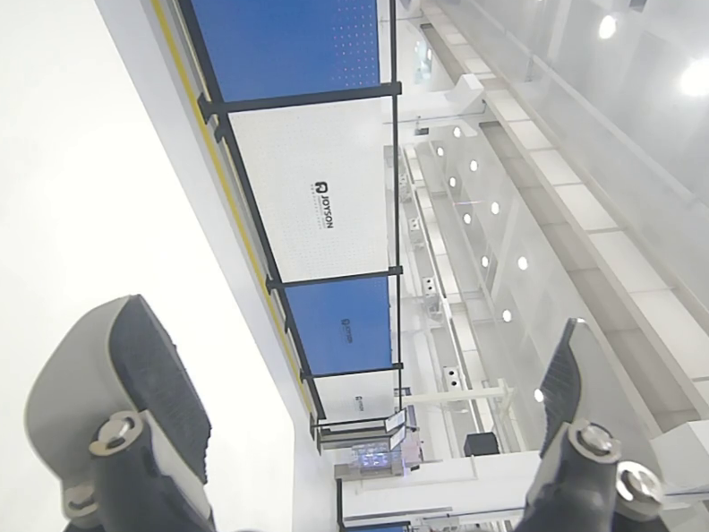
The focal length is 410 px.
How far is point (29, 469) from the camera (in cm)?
24.3
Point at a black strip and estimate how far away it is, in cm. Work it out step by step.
Location: (306, 100)
Endpoints: (211, 109), (401, 88)
Apparent size = sqrt((401 - 211)**2 + (109 - 88)**2) = 191 px
Real size ~ 99.5 cm
Depth = focal length * real size / apparent size = 410 * 99.5 / 191 = 213.6 cm
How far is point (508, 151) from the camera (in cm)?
532.4
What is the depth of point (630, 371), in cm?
365.9
